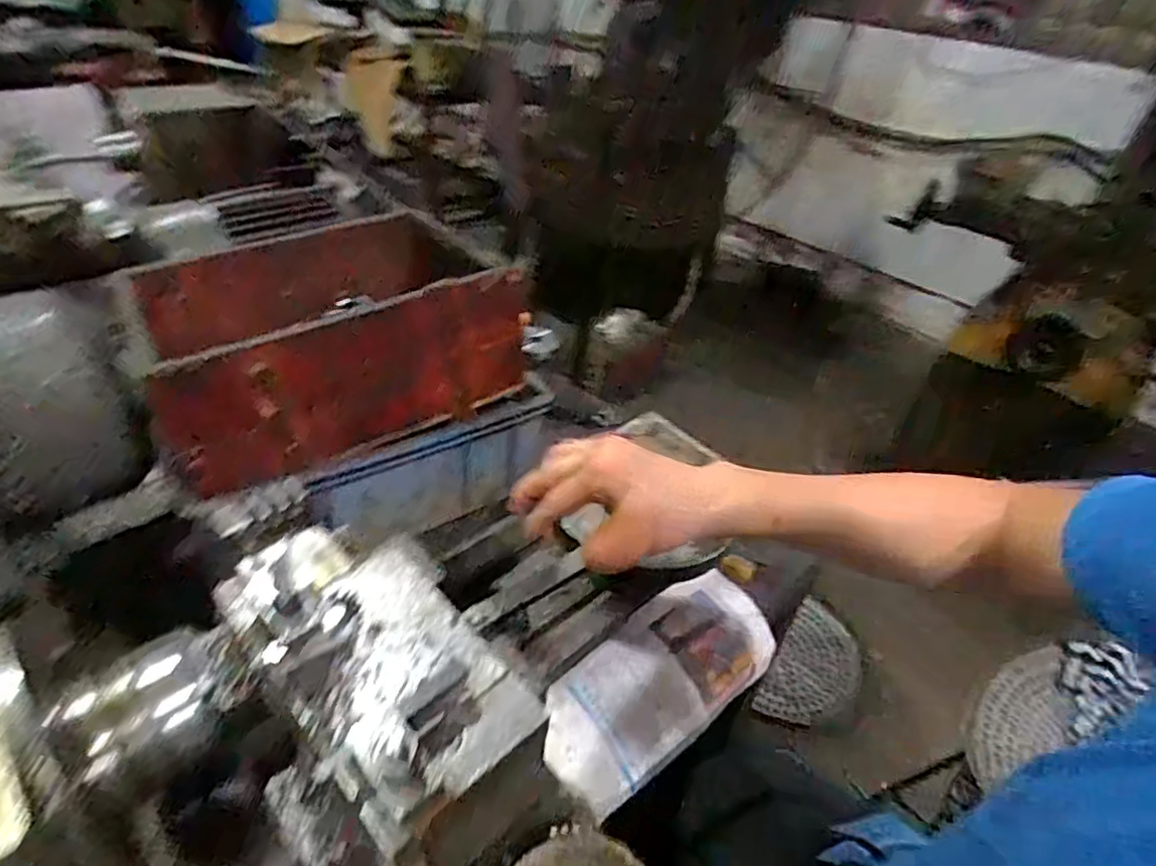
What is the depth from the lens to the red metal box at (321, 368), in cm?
69.1
